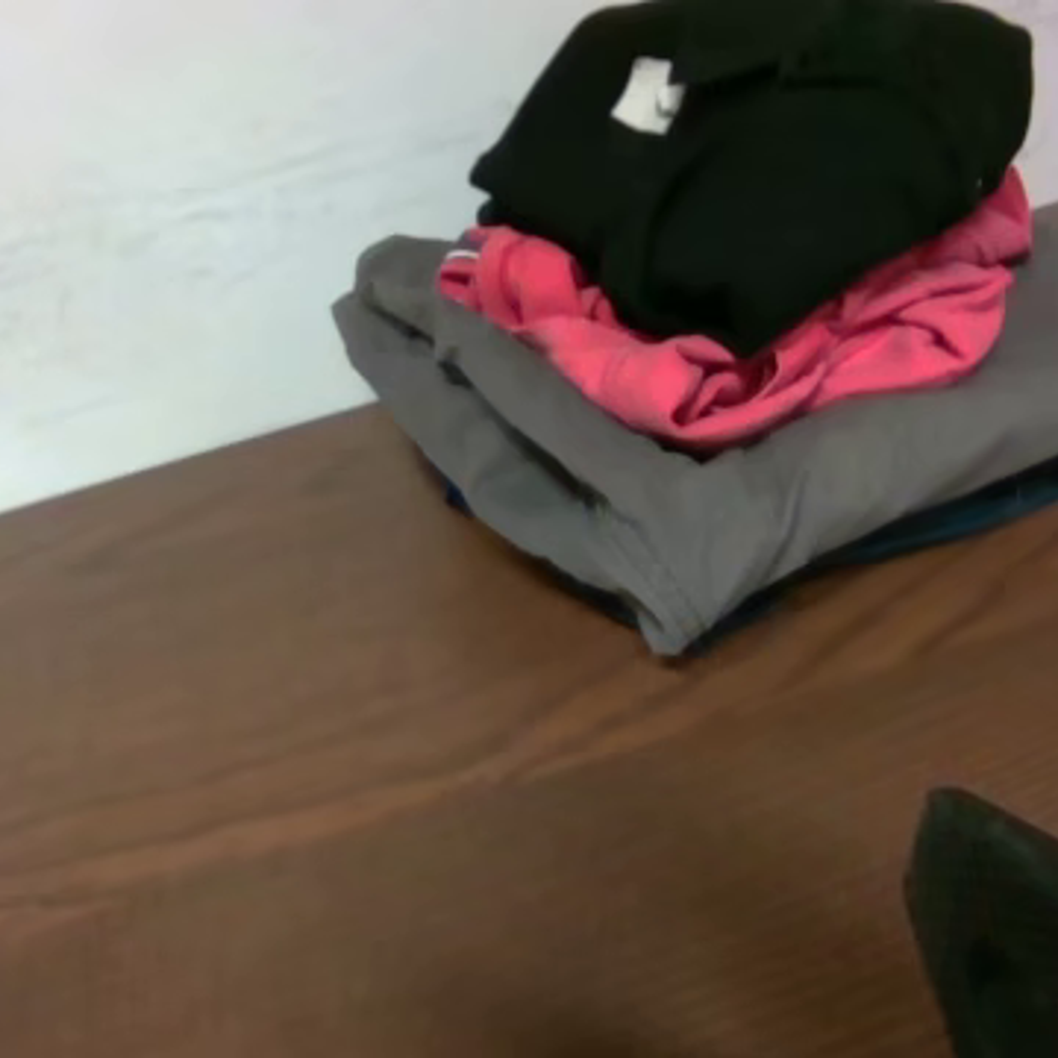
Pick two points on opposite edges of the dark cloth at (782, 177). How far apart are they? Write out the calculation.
Physical size: about 20.7 cm
Edge pixels: (471, 177), (1000, 177)
Apparent size = 1000 - 471 = 529 px
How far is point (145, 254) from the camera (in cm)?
55.2
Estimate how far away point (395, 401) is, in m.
0.427
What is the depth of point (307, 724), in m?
0.378
